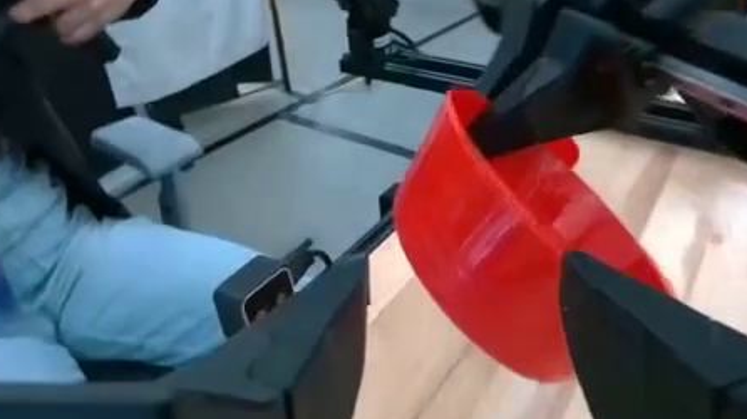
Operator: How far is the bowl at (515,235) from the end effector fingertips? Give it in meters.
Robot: 0.034 m
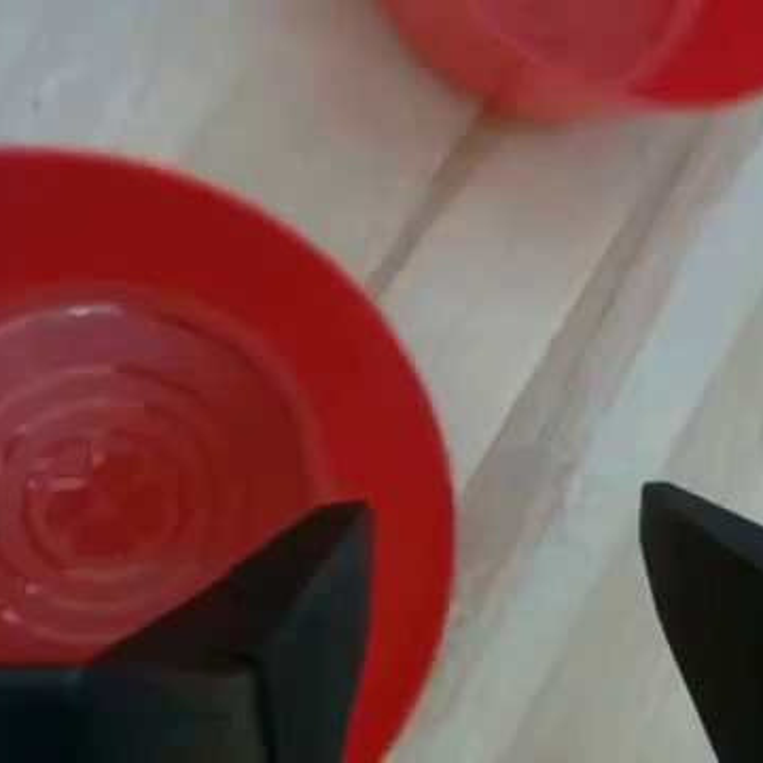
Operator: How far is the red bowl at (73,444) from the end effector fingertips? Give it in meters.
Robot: 0.088 m
